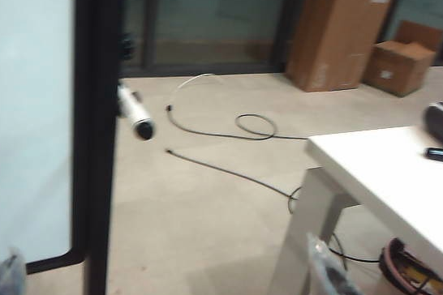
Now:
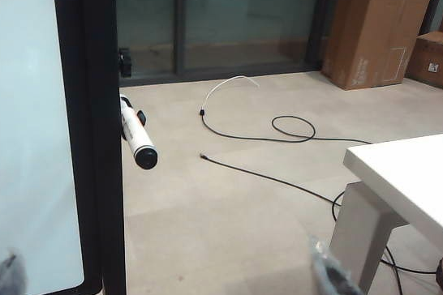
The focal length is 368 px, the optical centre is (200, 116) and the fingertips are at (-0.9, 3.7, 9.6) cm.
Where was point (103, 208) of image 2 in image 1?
[96, 180]
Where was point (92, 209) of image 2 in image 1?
[84, 181]
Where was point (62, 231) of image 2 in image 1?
[55, 202]
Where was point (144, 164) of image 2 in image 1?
[143, 135]
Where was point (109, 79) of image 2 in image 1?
[113, 58]
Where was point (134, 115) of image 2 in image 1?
[130, 95]
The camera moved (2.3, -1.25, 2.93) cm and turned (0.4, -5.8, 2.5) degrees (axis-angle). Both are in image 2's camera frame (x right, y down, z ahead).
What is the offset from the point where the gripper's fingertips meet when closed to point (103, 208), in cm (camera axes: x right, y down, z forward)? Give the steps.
Same point in image 1: (96, 180)
Lens distortion: small
Without the rotation = (96, 180) rotated by (-0.4, 5.8, -2.5) degrees = (138, 185)
Parallax in x = 138 - 103 = 35 px
Pixels from centre = 138 - 200 = -62 px
Depth = (focal length · move right - pixels from centre · move ahead) / parallax = (368 · 2.3 - (-62) · 2.93) / 35 = (846.4 - (-181.66)) / 35 = 1028.06 / 35 = 29.4 cm
Right of the camera = (x - centre x) · depth / focal length = (103 - 200) · 29.4 / 368 = -7.7 cm
Down from the camera = (y - centre y) · depth / focal length = (208 - 116) · 29.4 / 368 = 7.3 cm
Offset = (right, down, depth) - fingertips = (-7.7, 7.3, 29.4) - (-0.9, 3.7, 9.6) = (-6.8, 3.6, 19.8) cm
Would the fingertips close on that exact spot? no
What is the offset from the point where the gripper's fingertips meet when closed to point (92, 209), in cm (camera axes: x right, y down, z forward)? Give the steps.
Same point in image 1: (84, 181)
Lens distortion: small
Without the rotation = (84, 181) rotated by (-0.4, 5.8, -2.5) degrees = (127, 186)
Parallax in x = 127 - 92 = 35 px
Pixels from centre = 127 - 200 = -73 px
Depth = (focal length · move right - pixels from centre · move ahead) / parallax = (368 · 2.3 - (-73) · 2.93) / 35 = (846.4 - (-213.89)) / 35 = 1060.29 / 35 = 30.3 cm
Right of the camera = (x - centre x) · depth / focal length = (92 - 200) · 30.3 / 368 = -8.9 cm
Down from the camera = (y - centre y) · depth / focal length = (209 - 116) · 30.3 / 368 = 7.7 cm
Offset = (right, down, depth) - fingertips = (-8.9, 7.7, 30.3) - (-0.9, 3.7, 9.6) = (-8.0, 4.0, 20.7) cm
Would the fingertips close on that exact spot? no
